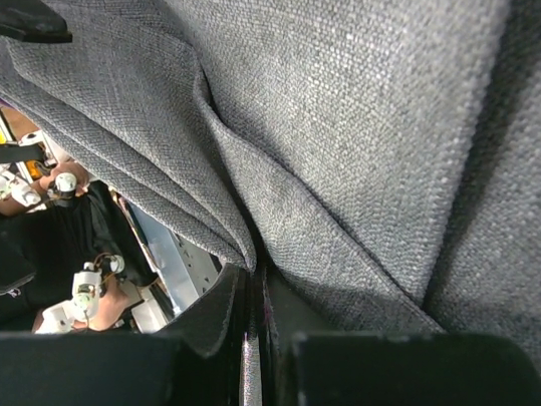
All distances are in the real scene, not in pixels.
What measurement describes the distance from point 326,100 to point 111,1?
8.2cm

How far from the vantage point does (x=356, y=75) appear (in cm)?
6.8

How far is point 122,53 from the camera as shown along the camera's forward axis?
0.119 metres

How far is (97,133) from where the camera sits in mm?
118

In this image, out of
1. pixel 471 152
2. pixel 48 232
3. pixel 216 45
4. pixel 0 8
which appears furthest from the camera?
pixel 48 232

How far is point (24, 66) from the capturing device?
0.356 feet

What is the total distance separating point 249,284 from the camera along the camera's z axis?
0.124 meters

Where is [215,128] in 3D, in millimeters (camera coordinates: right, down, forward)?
(-17, -22, 118)

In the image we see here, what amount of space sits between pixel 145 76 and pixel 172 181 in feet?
0.109

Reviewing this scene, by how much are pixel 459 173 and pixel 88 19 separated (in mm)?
113

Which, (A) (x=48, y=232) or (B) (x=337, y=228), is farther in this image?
(A) (x=48, y=232)

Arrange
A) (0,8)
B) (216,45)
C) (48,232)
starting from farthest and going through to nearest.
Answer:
(48,232) → (216,45) → (0,8)

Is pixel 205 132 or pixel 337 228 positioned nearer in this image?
pixel 337 228

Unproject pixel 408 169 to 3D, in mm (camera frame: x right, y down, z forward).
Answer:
(23, -6, 67)

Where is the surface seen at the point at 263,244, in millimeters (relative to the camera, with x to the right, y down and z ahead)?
(-2, 13, 127)

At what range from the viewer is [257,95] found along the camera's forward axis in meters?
0.100

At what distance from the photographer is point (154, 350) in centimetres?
3.3

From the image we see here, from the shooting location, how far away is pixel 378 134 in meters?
0.069

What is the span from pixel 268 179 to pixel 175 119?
3.8 centimetres

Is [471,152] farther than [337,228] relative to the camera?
No

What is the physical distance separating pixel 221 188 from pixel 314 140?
4.5cm

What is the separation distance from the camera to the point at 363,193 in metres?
0.078
